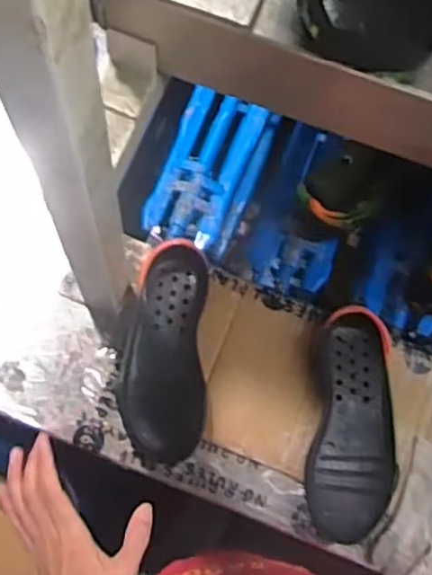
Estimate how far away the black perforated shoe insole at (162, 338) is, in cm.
72.6
